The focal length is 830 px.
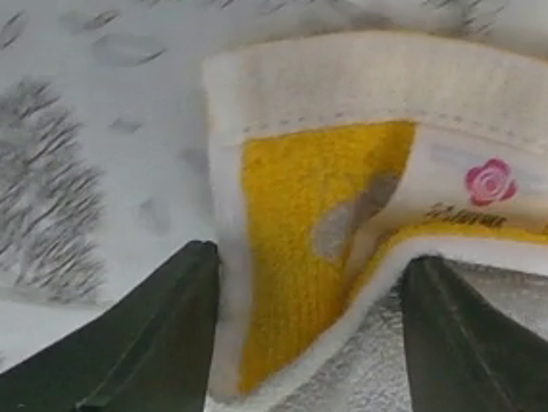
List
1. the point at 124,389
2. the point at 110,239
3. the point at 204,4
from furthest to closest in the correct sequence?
the point at 110,239 > the point at 204,4 > the point at 124,389

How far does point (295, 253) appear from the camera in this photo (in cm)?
15.0

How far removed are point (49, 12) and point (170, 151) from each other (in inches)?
1.25

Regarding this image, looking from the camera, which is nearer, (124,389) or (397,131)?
(124,389)

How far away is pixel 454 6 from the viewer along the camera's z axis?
0.137 m

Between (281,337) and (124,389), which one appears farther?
(281,337)

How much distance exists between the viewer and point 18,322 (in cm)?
17.0

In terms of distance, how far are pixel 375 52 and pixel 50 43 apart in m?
0.057

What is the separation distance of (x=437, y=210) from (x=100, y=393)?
78mm

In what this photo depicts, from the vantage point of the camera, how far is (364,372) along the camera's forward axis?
0.510ft

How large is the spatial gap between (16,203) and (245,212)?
0.045 meters

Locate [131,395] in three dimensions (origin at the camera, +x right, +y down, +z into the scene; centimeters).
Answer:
(-1.4, 1.9, 8.6)

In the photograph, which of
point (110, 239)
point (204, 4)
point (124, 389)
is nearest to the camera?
point (124, 389)

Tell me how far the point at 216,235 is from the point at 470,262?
4.8cm

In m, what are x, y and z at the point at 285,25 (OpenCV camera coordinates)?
(0.002, -0.031, 0.141)

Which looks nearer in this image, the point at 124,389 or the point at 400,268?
the point at 124,389

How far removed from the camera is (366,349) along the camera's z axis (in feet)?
0.497

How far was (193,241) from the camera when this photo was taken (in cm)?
15.1

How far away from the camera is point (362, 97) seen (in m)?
0.139

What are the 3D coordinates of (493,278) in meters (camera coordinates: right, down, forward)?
(0.038, 0.012, 0.141)

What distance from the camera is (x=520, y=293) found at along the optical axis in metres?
0.141

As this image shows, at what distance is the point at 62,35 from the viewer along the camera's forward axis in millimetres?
145

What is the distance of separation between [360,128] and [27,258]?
2.76 inches
